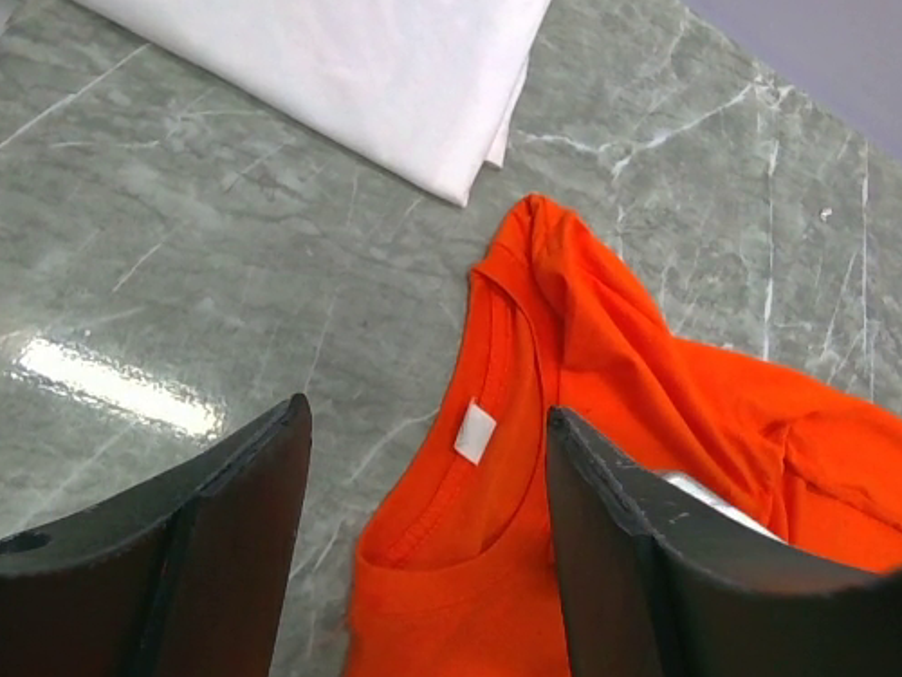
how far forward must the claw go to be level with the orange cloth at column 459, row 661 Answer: 0.6 inches
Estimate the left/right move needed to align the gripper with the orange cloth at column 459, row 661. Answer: right: 0.3 inches
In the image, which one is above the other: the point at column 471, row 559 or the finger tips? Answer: the finger tips
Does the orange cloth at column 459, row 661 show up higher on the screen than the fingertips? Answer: no
